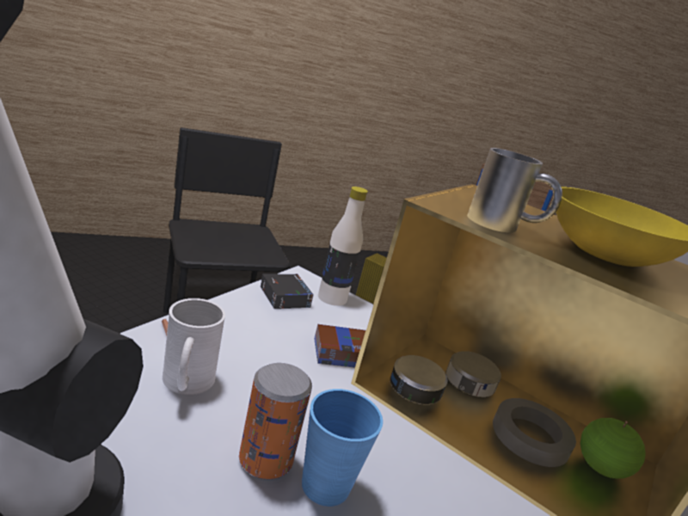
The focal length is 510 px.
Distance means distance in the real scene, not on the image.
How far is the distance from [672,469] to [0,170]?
0.786 m

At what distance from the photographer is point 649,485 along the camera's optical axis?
72.8cm

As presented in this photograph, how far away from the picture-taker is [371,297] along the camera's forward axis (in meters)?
2.711

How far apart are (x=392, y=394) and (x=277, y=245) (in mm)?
1473

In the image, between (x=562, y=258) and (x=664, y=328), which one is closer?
(x=562, y=258)

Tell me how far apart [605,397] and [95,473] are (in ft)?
2.340

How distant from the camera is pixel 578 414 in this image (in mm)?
828

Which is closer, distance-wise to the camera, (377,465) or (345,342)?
(377,465)

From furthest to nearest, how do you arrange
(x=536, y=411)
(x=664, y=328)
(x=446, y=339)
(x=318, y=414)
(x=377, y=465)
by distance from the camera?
(x=446, y=339), (x=536, y=411), (x=664, y=328), (x=377, y=465), (x=318, y=414)

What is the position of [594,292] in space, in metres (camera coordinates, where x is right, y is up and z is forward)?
(0.379, -0.053, 0.777)

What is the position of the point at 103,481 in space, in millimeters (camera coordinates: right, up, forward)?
(-236, -219, 504)

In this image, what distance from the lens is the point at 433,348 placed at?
36.70 inches

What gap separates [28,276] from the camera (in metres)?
0.328

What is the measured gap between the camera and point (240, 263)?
195.4cm

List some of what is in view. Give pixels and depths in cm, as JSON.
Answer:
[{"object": "cup", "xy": [334, 452], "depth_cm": 53.6}, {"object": "can", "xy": [274, 420], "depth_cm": 55.4}, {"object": "box", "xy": [338, 345], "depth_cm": 82.5}]

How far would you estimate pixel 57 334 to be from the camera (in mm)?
370

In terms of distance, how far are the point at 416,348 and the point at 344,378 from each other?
17.7 cm

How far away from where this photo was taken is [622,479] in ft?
2.383
